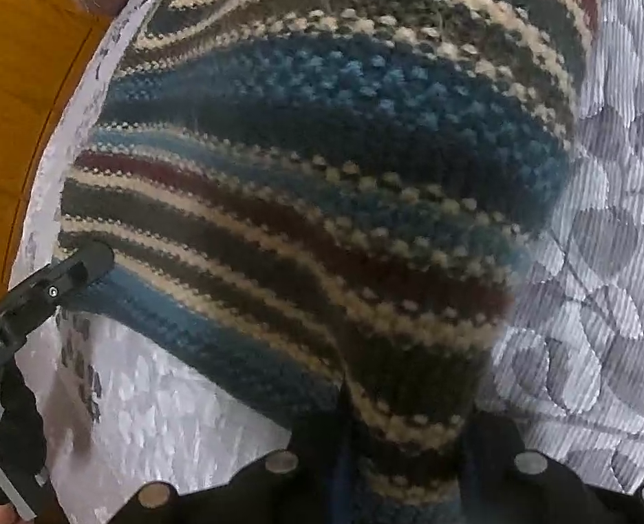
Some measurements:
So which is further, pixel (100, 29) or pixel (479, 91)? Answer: pixel (100, 29)
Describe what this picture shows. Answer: A striped knitted item in blue, cream, dark brown and maroon lies on a pale patterned cover, with black gripper parts at the bottom and left edges.
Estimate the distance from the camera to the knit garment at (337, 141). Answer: about 89 mm
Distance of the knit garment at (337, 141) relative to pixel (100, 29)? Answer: about 1945 mm
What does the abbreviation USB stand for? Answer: Universal Serial Bus
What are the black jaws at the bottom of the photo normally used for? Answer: Gripping and picking up things
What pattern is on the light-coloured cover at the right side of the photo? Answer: It has a grey and white design of rounded, leaf-like shapes with curling lines.
